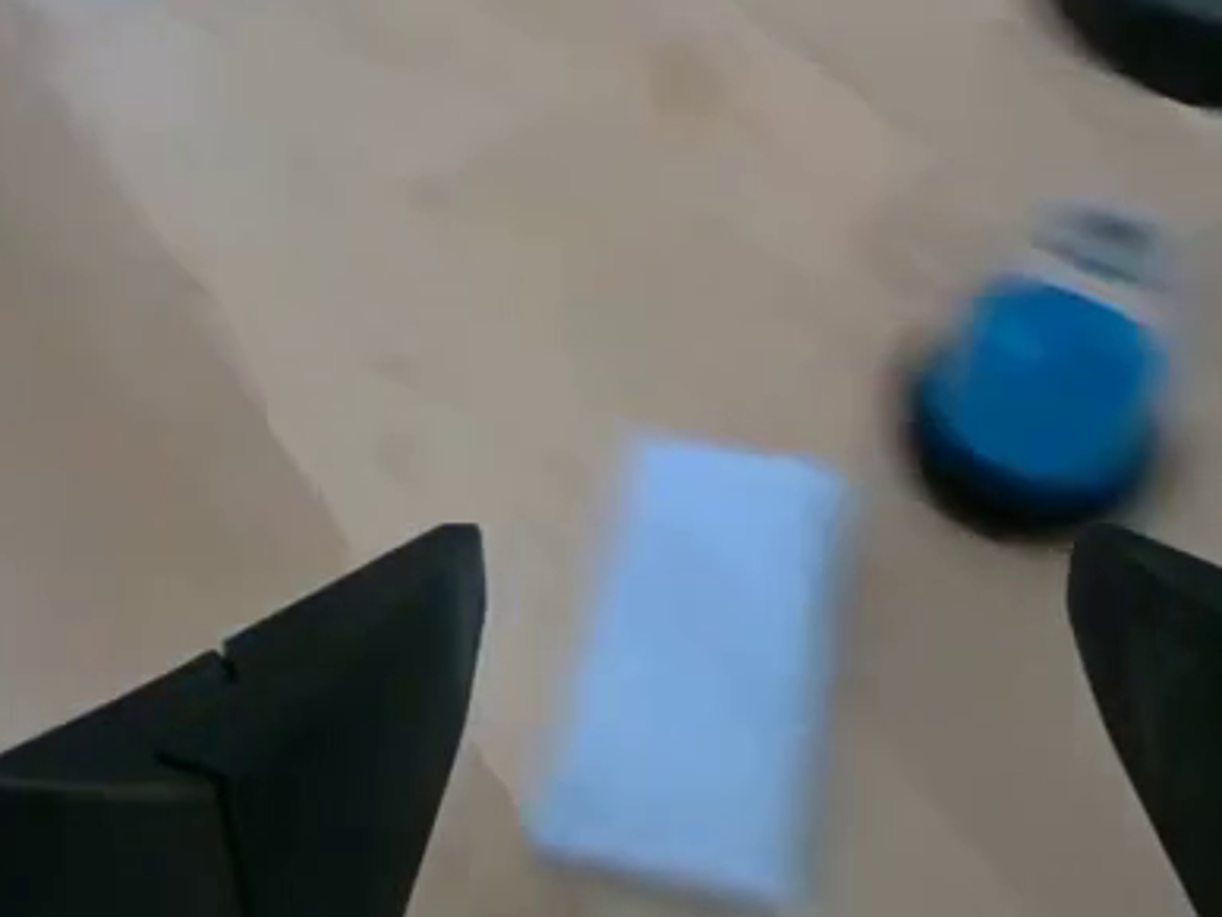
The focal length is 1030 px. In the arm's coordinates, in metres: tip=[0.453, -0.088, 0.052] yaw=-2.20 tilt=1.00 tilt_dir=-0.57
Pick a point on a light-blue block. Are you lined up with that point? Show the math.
Light-blue block: pixel (675, 805)
Spot straight below the gripper: (781, 686)
Error right in the image: about -0.015 m
Error up in the image: about -0.016 m
Image right, in the arm's axes = (cos(yaw), sin(yaw)) = (cos(-2.20), sin(-2.20)) = (-0.589, -0.808)
Image up, in the arm's axes = (-sin(yaw), cos(yaw)) = (0.808, -0.589)
Move = error right * image right + error up * image up = -0.015 * (-0.589, -0.808) + (-0.016) * (0.808, -0.589) = (-0.004, 0.022) m
Target = tip + move = (0.453, -0.088) + (-0.004, 0.022) = (0.449, -0.066) m
Length of the move = sqrt((-0.004)^2 + 0.022^2) = 0.022 m
Lined up (within 0.02 m)? 0.022 >= 0.02, so no
